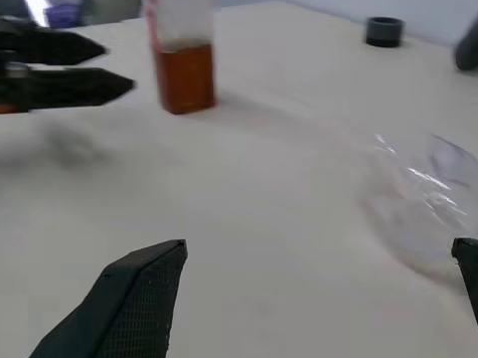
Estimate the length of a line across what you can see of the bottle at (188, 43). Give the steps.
Actual size ≈ 5.7 cm
Edge pixels: (152, 44), (211, 43)
Apparent size = sqrt((211 - 152)^2 + (44 - 43)^2) = 59 px
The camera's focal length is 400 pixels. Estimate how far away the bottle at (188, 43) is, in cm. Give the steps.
Depth = focal length * actual size / apparent size = 400 * 5.7 / 59 = 38.6 cm
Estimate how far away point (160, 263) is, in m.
0.084
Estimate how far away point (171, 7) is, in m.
0.360
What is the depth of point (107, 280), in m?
0.073
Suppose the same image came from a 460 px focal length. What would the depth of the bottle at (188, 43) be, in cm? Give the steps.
Depth = focal length * actual size / apparent size = 460 * 5.7 / 59 = 44.4 cm
